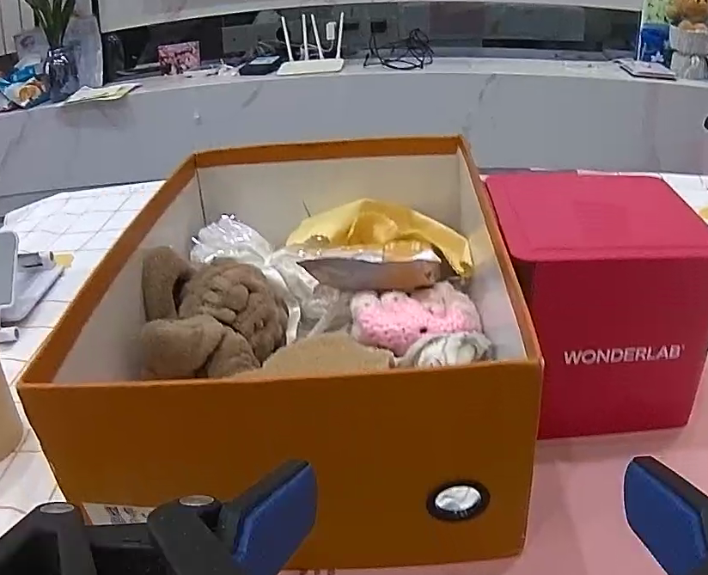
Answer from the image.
Now find how far point (x=82, y=33) is from point (x=241, y=438). Answer in metres. Reply in plain English.
The real-world distance between point (x=241, y=438) and point (x=82, y=33) is approximately 2.216 meters.
please estimate depth for point (x=82, y=33)
Answer in metres. Reply in plain English.
From the viewpoint of this photo, point (x=82, y=33) is 2.009 meters away.
Depth reading at point (x=486, y=328) in metres? Reply in plain English.
Measured from the camera, point (x=486, y=328) is 0.352 meters away.
Need to know the nearer one: point (x=356, y=33) or point (x=629, y=338). Reply in plain English.
Looking at point (x=356, y=33) and point (x=629, y=338), the camera sits closer to point (x=629, y=338).
